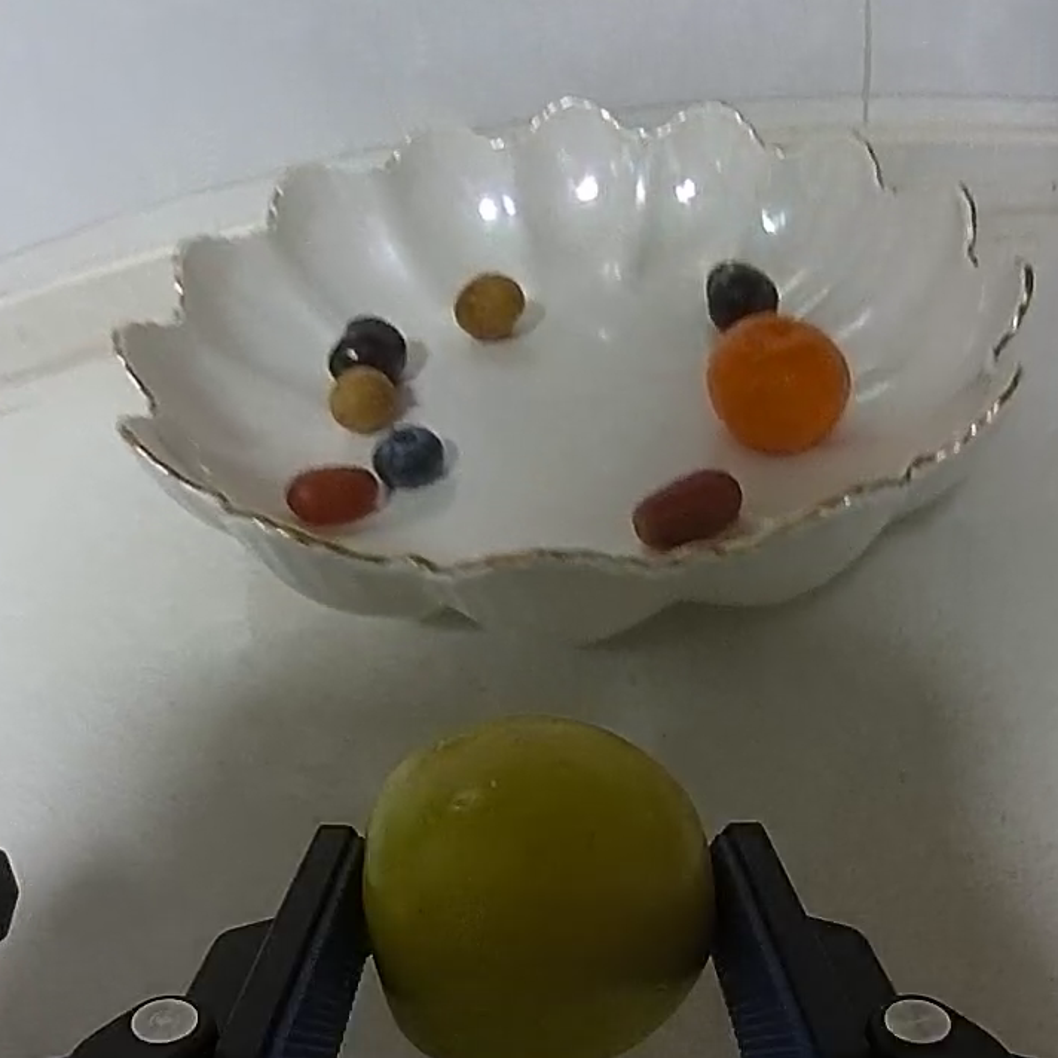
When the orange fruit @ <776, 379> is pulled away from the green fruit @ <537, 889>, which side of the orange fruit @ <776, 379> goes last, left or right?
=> left
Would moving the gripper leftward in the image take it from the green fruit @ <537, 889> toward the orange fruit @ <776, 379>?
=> no
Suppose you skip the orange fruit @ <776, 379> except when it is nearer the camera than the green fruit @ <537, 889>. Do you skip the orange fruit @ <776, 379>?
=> yes
